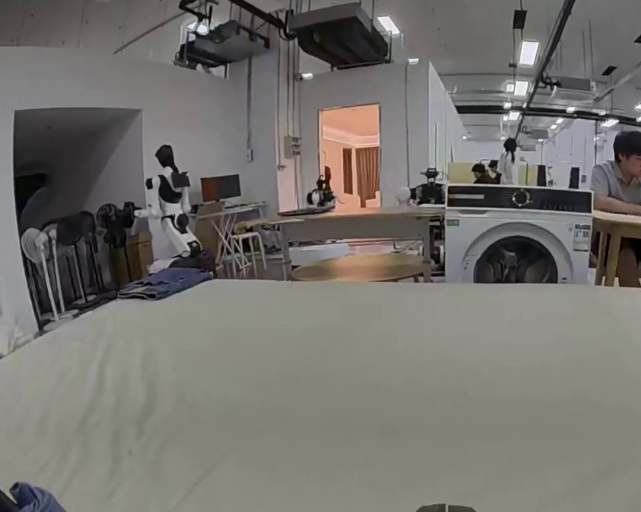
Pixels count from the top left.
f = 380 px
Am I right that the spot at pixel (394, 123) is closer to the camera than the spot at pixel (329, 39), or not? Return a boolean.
false

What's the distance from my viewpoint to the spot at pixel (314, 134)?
6.83 m

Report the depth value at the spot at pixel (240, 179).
6.63 m

